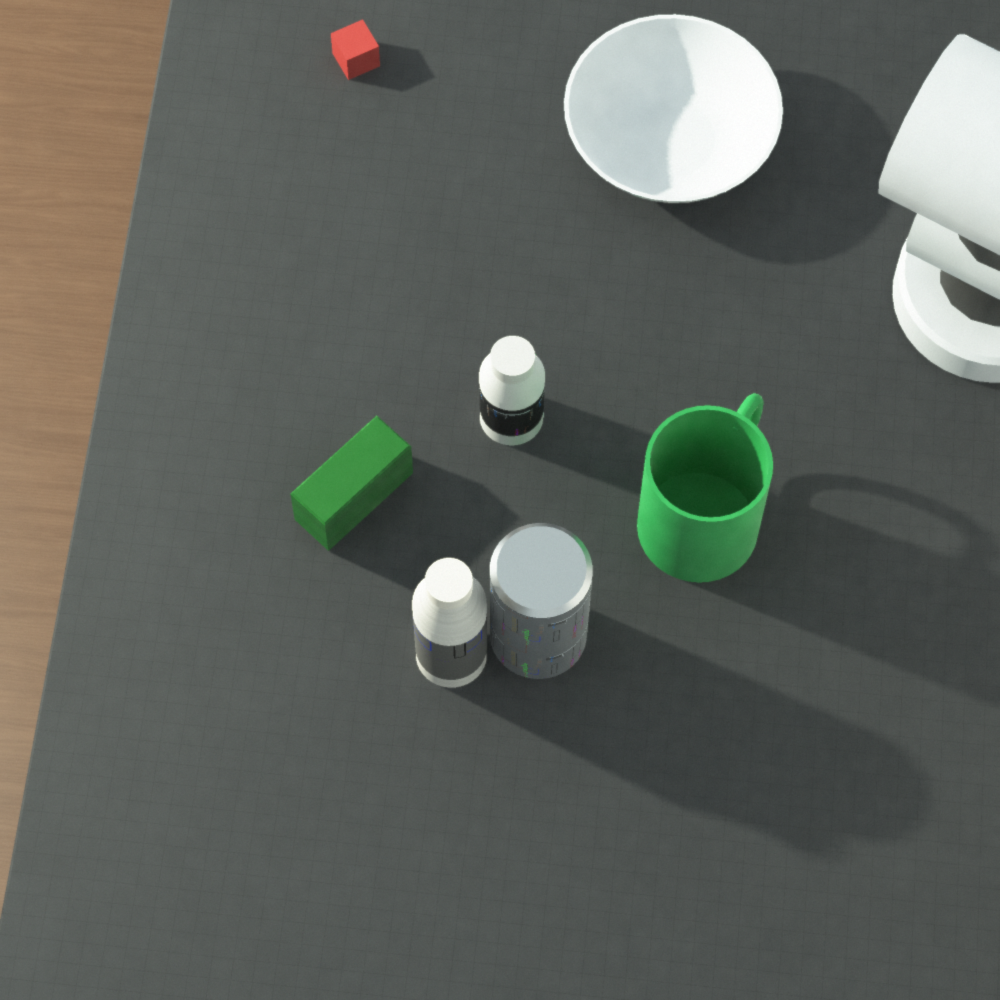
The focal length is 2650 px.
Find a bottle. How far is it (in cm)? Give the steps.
Pixel: (512, 392)
Opposite edges: (480, 390), (544, 390)
Apparent size = 544 - 480 = 64 px
Real size ~ 4.4 cm
Distance = focal length * real size / apparent size = 2650 * 4.4 / 64 = 182.2 cm
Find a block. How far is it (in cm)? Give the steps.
Pixel: (352, 483)
Opposite edges: (303, 527), (401, 437)
Apparent size = sqrt((401 - 303)**2 + (527 - 437)**2) = 133 px
Real size ~ 9.1 cm
Distance = focal length * real size / apparent size = 2650 * 9.1 / 133 = 181.3 cm
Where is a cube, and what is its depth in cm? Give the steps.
Pixel: (355, 49)
Opposite edges: (345, 27), (365, 72)
Apparent size = sqrt((365 - 345)**2 + (72 - 27)**2) = 49 px
Real size ~ 3.7 cm
Distance = focal length * real size / apparent size = 2650 * 3.7 / 49 = 200.1 cm
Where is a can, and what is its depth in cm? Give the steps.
Pixel: (539, 600)
Opposite edges: (490, 601), (589, 601)
Apparent size = 589 - 490 = 99 px
Real size ~ 6.4 cm
Distance = focal length * real size / apparent size = 2650 * 6.4 / 99 = 171.3 cm
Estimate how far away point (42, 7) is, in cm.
298.9
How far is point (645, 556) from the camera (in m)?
1.831
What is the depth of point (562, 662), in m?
1.772
